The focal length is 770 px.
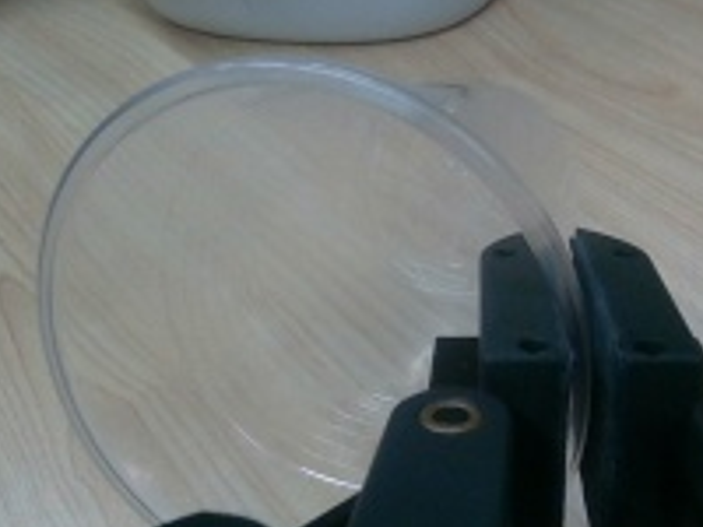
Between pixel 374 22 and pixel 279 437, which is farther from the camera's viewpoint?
pixel 374 22

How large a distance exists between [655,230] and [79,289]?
6.68 inches

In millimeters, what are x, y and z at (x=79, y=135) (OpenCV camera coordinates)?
(-109, -52, 334)

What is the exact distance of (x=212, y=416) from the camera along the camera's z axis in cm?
17.6

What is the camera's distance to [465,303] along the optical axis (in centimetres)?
17.3

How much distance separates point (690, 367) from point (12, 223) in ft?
0.933

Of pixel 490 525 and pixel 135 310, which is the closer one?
pixel 490 525

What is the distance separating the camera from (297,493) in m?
0.173

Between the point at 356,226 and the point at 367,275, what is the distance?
0.038 feet

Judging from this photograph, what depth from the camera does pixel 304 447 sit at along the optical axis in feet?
0.577

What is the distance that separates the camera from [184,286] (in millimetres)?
173

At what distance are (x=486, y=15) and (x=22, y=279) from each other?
0.208m

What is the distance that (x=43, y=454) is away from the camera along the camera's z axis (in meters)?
0.241

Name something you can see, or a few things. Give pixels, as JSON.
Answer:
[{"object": "clear plastic dish", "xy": [265, 279]}]

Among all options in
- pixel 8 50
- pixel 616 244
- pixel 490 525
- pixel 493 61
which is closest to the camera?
pixel 490 525

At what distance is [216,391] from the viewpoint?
17.7 cm

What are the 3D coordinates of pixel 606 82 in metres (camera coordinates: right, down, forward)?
(0.098, -0.070, 0.283)

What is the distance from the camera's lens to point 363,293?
0.176m
